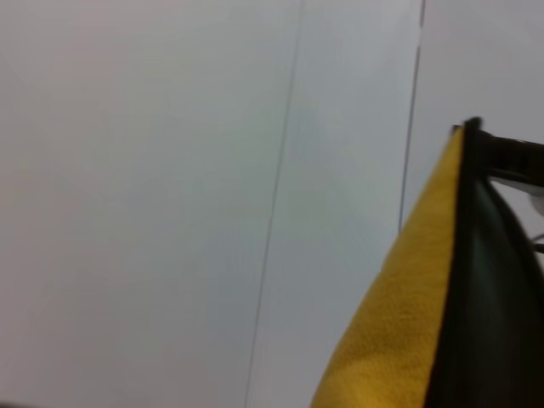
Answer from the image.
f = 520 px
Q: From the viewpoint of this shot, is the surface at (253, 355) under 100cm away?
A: yes
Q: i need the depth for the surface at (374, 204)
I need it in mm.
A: 861mm
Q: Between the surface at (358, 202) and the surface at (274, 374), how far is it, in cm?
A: 30.7cm
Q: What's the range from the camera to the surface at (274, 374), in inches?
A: 25.5in
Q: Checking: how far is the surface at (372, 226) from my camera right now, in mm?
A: 852mm
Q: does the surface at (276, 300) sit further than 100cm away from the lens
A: no
